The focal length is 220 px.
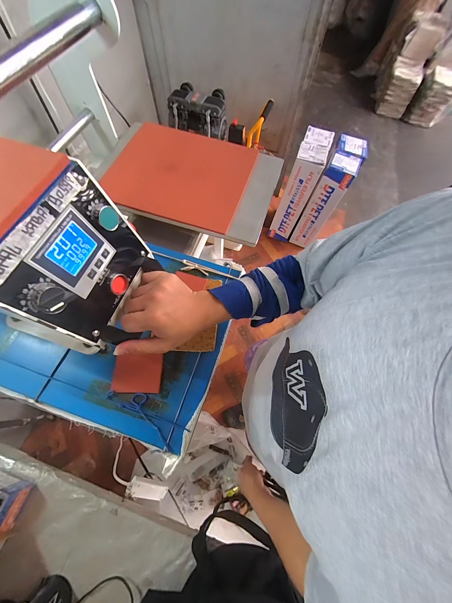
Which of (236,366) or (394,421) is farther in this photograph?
(236,366)

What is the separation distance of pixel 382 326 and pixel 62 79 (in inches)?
44.90

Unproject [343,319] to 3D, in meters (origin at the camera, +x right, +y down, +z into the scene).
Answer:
(0.117, 0.018, 0.223)

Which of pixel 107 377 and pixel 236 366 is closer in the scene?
pixel 107 377

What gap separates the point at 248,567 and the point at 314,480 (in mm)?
448

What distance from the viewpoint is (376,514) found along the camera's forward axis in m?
0.154

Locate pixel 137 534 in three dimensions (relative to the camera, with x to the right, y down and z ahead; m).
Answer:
(-0.199, 0.523, 0.505)

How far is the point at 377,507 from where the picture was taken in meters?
0.155

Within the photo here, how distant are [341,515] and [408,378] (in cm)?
11.9

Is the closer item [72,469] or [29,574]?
[29,574]

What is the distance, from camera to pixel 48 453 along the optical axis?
1.210 meters

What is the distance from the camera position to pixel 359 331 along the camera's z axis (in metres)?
0.204

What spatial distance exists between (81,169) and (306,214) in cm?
150.7

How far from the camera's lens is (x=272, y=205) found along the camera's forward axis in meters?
1.966

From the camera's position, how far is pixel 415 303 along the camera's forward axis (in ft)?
0.575

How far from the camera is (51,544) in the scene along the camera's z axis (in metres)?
0.497

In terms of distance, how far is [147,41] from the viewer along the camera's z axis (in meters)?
1.204

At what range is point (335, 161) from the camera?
1.206 meters

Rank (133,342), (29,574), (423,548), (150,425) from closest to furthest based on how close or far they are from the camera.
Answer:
(423,548), (133,342), (150,425), (29,574)

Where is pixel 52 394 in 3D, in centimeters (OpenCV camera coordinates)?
(-33.6, 18.0, 43.5)

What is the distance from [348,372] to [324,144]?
4.883ft

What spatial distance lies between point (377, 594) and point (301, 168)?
4.760 feet

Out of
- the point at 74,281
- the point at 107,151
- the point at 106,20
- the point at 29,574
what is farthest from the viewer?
the point at 107,151
